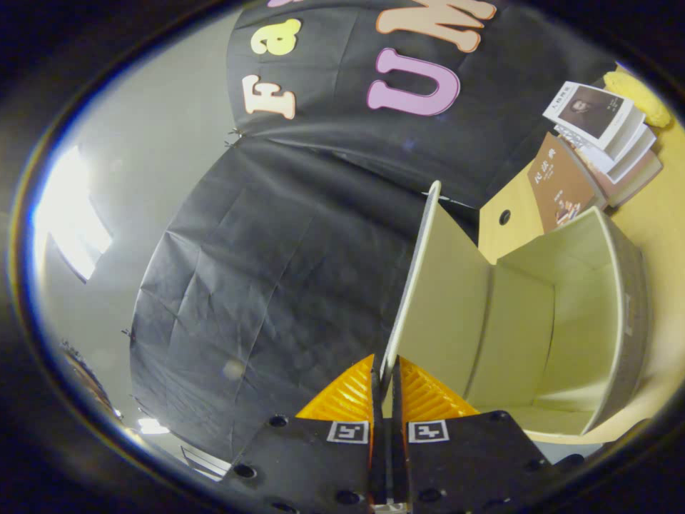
Judging by eye, pixel (434,140) is 0.742 metres from the camera.
As the crow flies, pixel (490,385) to pixel (215,274) is 0.972 metres.
The depth of pixel (206,156) is 1.136 metres.
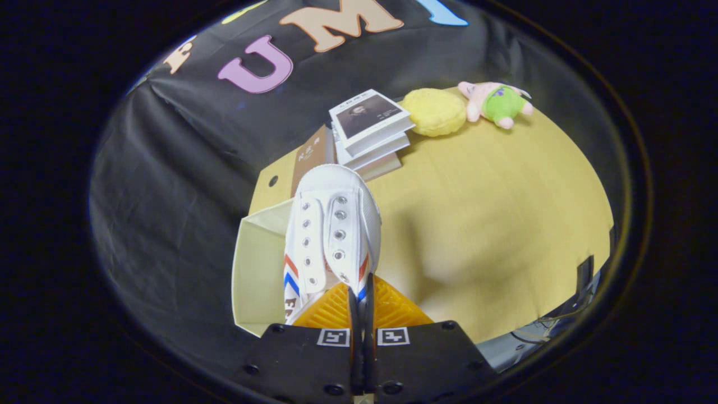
Judging by eye, pixel (418,164) is 0.417 metres from the camera.
As the crow flies, pixel (350,298) to pixel (243,209) is 0.937 metres.
The depth of pixel (482,212) is 0.302 metres.
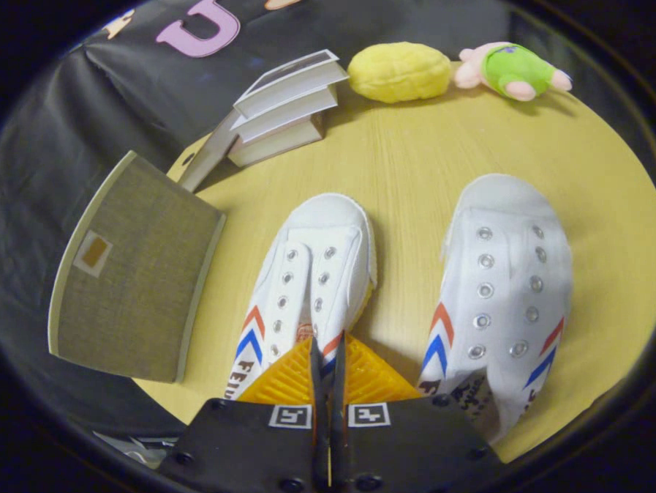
Judging by eye, pixel (399,180) is 0.234 metres from the camera.
As the crow flies, pixel (492,339) to pixel (239,174) is 0.425 metres.
The depth of pixel (178,325) is 0.237 metres.
